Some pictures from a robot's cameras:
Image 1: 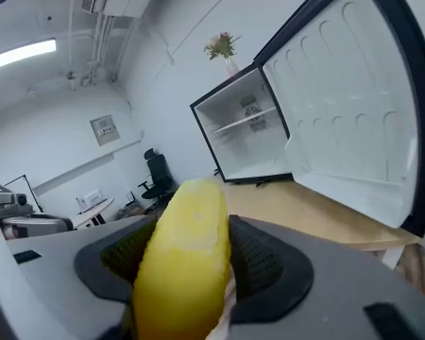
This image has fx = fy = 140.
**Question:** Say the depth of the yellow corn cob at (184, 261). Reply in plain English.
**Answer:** Roughly 8.6 centimeters from the viewpoint.

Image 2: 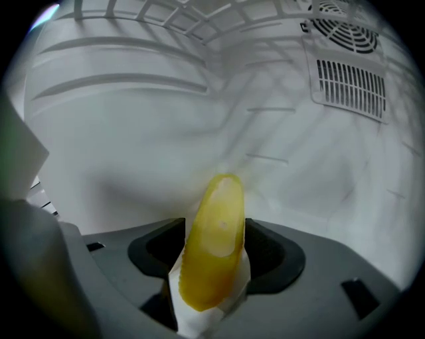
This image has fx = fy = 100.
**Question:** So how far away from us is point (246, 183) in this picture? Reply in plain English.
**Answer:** Estimated at 12.5 centimeters.

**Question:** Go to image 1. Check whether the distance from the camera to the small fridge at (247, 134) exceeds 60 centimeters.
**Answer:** Yes.

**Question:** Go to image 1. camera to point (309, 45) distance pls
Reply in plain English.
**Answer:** Roughly 19.3 centimeters from the viewpoint.

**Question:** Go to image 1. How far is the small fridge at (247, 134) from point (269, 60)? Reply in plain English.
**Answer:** Roughly 49.0 centimeters.

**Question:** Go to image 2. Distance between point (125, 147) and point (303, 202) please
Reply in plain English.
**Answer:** roughly 18.2 centimeters

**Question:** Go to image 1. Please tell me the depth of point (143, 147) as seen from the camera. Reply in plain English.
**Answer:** Approximately 289.1 centimeters.

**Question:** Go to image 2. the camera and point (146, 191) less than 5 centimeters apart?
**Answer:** No.

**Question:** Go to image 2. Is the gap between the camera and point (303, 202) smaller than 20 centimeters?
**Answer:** Yes.

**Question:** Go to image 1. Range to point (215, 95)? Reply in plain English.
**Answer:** Estimated at 58.5 centimeters.

